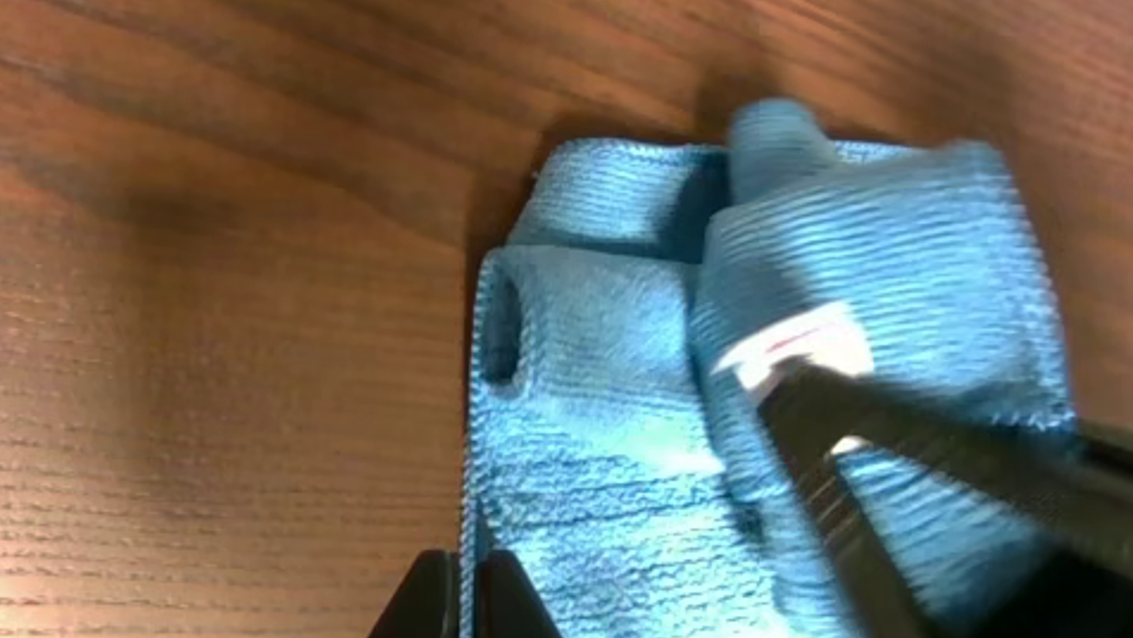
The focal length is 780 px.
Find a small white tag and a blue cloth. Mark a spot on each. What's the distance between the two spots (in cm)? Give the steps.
Small white tag: at (817, 336), depth ≈ 14.0 cm
Blue cloth: at (593, 363), depth ≈ 15.8 cm
Gap across the image ≈ 3.8 cm
Depth gap = 15.8 - 14.0 = 1.8 cm
Straight-line distance = √(gap across the image² + depth gap²) = √(3.8² + 1.8²) = 4.2 cm
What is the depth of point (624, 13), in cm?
19.8
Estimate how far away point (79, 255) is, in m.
0.150
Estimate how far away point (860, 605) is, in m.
0.136
